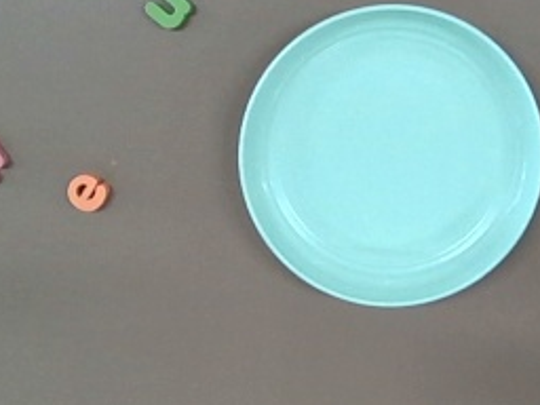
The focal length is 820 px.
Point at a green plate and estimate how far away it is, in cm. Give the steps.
Pixel: (393, 155)
Edge pixels: (392, 5), (392, 306)
Size in the image = 306 - 5 = 301 px
True size: about 19.8 cm
Depth = focal length * true size / size in the image = 820 * 19.8 / 301 = 53.9 cm
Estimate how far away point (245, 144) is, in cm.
52.7
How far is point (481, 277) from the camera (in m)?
0.546
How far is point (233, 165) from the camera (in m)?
0.557
